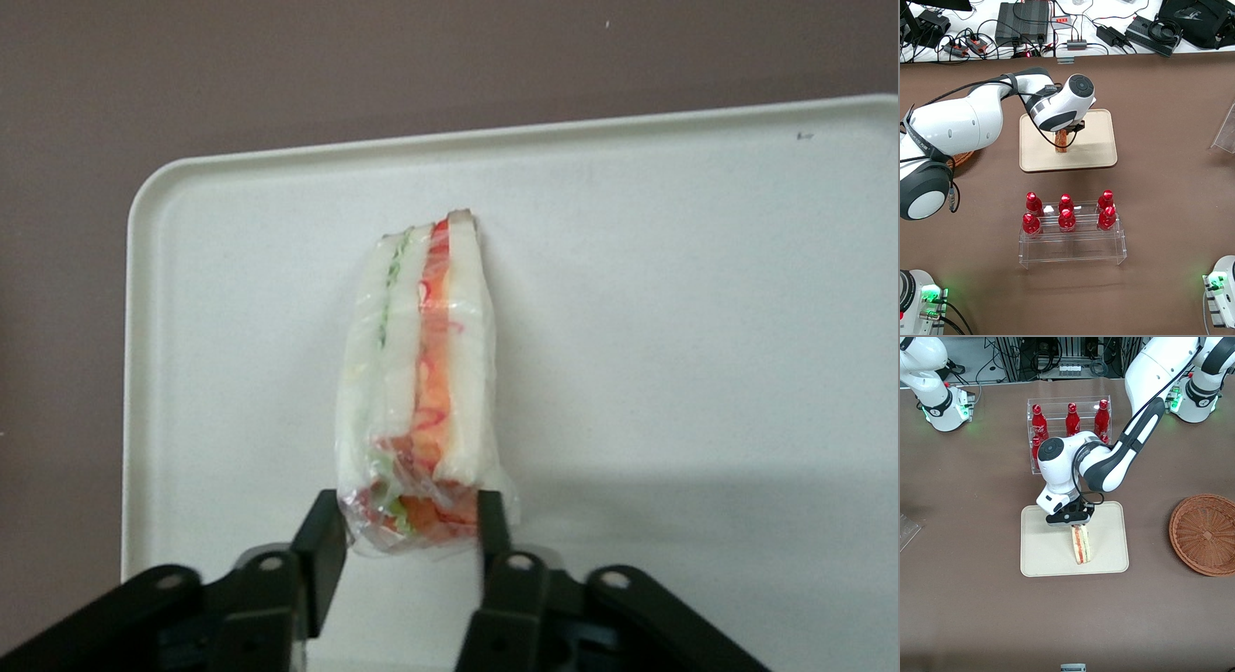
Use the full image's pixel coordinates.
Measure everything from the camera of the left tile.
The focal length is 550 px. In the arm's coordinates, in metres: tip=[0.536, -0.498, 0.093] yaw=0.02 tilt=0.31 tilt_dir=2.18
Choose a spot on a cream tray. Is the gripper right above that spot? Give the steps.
Cream tray: pixel (673, 280)
Going straight down, the gripper lands at: (414, 514)
Offset right in the image ≈ 0.098 m
Offset up in the image ≈ 0.085 m
Image right, in the arm's axes = (cos(yaw), sin(yaw)) = (cos(0.02), sin(0.02)) = (1.000, 0.020)
Image up, in the arm's axes = (-sin(yaw), cos(yaw)) = (-0.020, 1.000)
Move = offset right · image right + offset up · image up = 0.098 · (1.000, 0.020) + 0.085 · (-0.020, 1.000) = (0.096, 0.087) m
New position = tip + move = (0.536, -0.498) + (0.096, 0.087) = (0.632, -0.411) m
Distance to move = √(0.096² + 0.087²) = 0.130 m
Lined up (within 0.02 m)? 0.130 ≥ 0.02, so no
